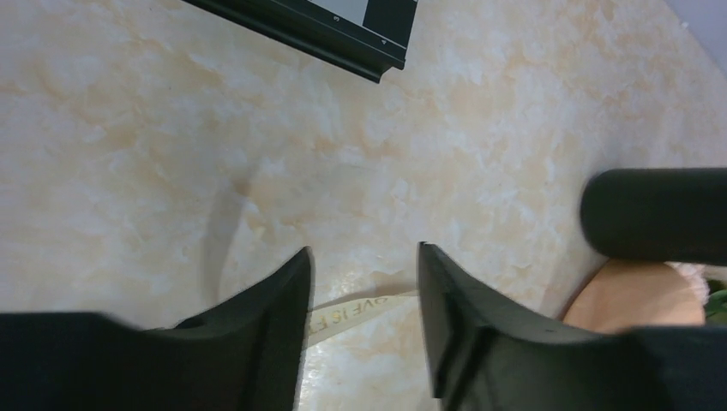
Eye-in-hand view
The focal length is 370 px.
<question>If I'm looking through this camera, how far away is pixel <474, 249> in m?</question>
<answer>Roughly 0.336 meters from the viewpoint.</answer>
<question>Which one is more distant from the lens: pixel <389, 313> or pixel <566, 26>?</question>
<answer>Pixel <566, 26> sits farther back.</answer>
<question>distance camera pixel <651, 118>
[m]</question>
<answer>0.456 meters, roughly.</answer>
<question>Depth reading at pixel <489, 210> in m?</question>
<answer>0.342 meters from the camera.</answer>
